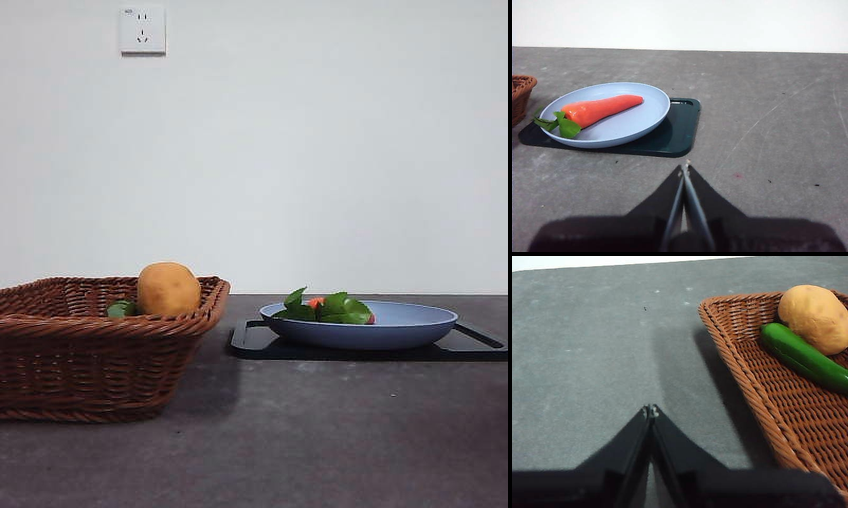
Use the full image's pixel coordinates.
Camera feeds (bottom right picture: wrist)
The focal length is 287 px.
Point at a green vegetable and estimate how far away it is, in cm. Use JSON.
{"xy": [804, 356], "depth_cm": 30.4}
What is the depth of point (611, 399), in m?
0.311
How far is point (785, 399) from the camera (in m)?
0.285
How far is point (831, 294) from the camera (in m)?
0.335
